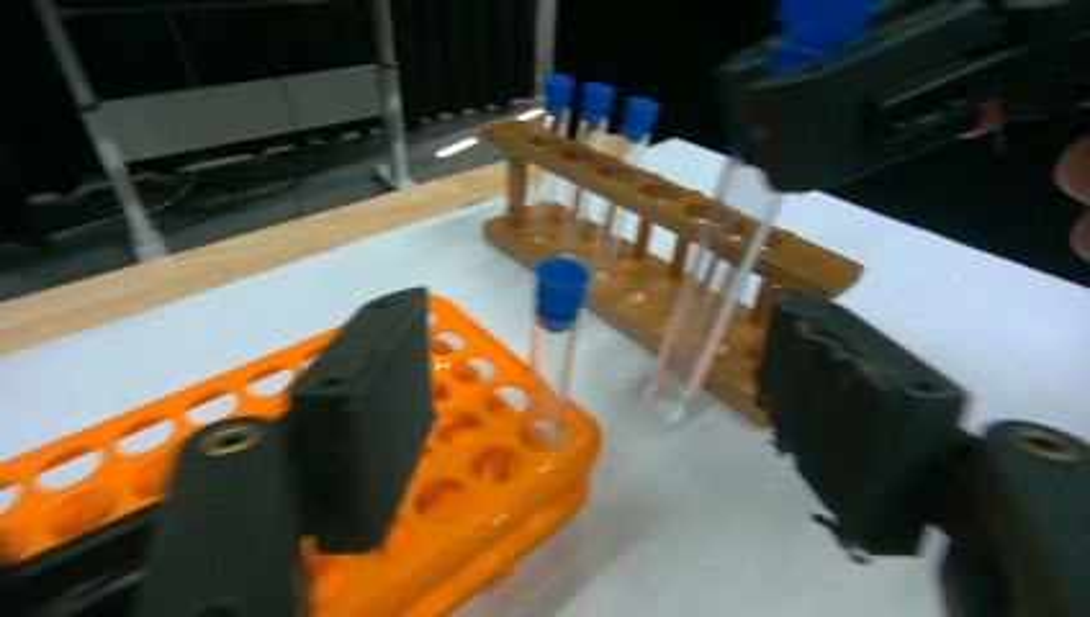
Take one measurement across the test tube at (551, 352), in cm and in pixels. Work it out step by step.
Actual size ≈ 1.3 cm
Edge pixels: (531, 350), (572, 355)
Size in the image = sqrt((572 - 531)^2 + (355 - 350)^2) = 41 px
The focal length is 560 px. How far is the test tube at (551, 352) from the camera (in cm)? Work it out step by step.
Depth = focal length * actual size / size in the image = 560 * 1.3 / 41 = 17.8 cm
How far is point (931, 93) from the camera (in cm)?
9.9
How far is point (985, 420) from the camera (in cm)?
29.4
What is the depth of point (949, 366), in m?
0.329
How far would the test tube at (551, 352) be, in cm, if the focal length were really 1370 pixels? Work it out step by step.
Depth = focal length * actual size / size in the image = 1370 * 1.3 / 41 = 43.4 cm
